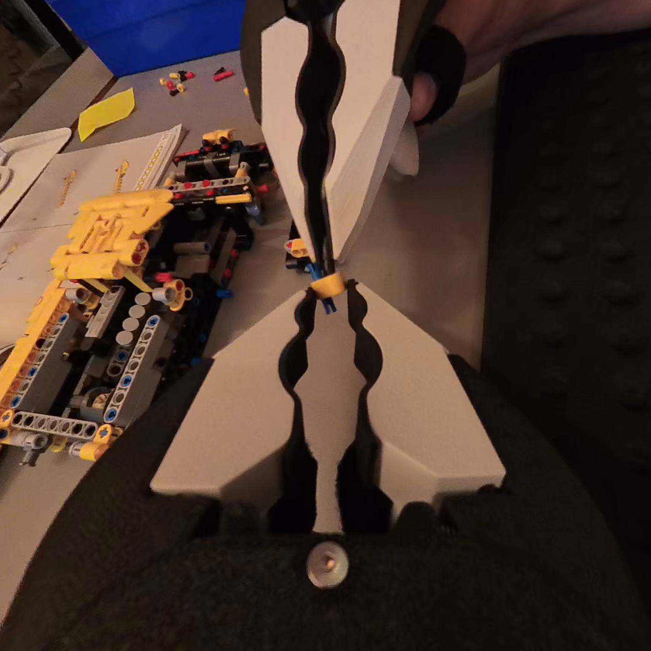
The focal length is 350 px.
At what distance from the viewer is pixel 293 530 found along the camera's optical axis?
0.153 metres

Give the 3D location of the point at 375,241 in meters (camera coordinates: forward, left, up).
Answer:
(0.217, -0.031, 0.053)

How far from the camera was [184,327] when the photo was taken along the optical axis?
0.204 m

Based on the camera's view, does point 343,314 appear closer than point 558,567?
No

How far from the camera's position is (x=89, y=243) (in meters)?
0.190

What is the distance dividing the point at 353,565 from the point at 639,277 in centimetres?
16.1

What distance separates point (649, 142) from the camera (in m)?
0.166

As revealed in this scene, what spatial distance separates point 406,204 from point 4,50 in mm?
3965

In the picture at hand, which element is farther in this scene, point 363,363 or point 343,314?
point 343,314

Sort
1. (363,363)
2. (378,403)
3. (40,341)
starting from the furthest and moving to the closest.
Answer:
1. (40,341)
2. (363,363)
3. (378,403)

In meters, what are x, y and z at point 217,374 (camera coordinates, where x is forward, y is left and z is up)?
(0.090, 0.028, -0.012)

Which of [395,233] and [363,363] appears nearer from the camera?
[363,363]

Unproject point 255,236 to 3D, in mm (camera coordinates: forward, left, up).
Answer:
(253, 51, 65)

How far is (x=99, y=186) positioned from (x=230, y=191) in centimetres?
20.4

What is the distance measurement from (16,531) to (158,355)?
0.412 ft

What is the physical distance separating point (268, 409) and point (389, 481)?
0.030 meters

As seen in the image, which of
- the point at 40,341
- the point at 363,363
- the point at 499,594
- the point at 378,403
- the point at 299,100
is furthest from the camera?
the point at 40,341

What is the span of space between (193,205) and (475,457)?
0.719 ft

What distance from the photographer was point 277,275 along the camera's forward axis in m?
0.229

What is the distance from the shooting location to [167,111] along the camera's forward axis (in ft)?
1.306

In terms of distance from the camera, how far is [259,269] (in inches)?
9.30

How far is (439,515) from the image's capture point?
0.063 m

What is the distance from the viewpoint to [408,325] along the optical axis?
0.107 metres
